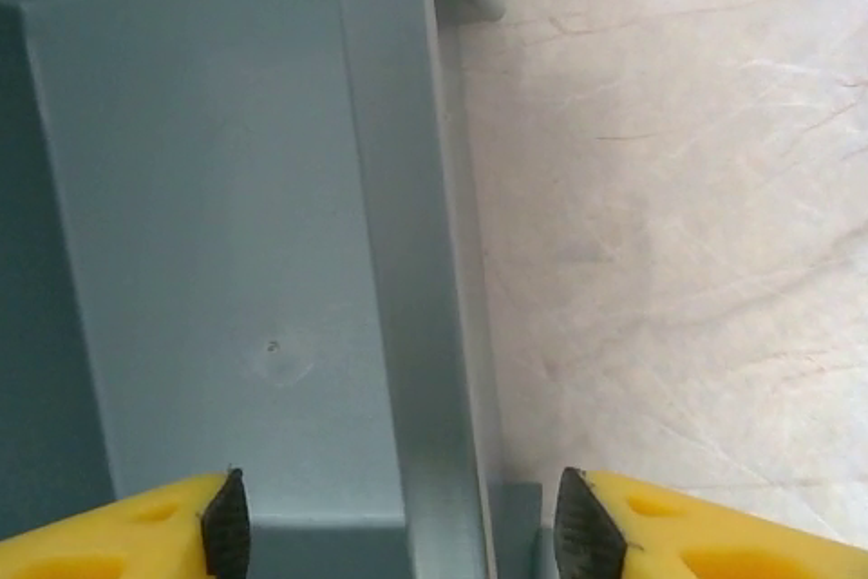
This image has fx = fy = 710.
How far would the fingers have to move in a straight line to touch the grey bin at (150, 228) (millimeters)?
147
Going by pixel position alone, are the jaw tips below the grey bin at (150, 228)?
yes
